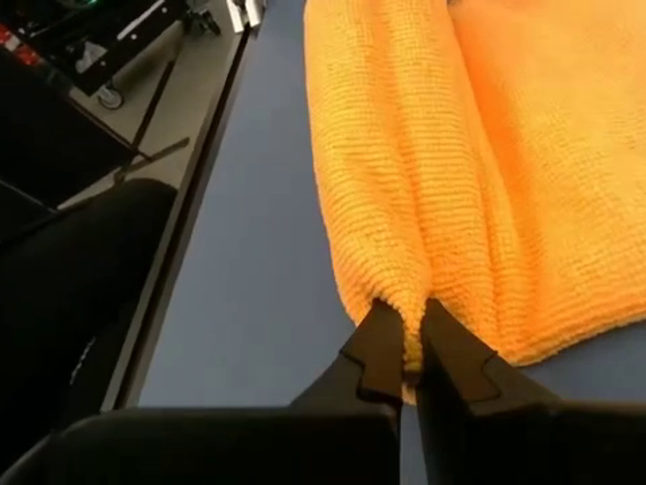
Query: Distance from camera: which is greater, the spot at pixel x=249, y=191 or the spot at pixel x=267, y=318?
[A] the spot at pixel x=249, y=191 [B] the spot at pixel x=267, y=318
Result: A
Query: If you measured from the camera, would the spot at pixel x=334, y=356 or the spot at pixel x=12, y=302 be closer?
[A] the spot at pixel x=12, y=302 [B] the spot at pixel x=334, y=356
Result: B
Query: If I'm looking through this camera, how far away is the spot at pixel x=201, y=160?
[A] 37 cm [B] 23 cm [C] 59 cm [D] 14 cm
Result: B
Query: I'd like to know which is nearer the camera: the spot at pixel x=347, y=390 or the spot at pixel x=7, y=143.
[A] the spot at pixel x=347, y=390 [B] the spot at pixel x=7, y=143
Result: A
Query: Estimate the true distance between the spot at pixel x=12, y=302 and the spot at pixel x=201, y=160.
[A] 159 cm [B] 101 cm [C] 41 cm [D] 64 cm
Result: C
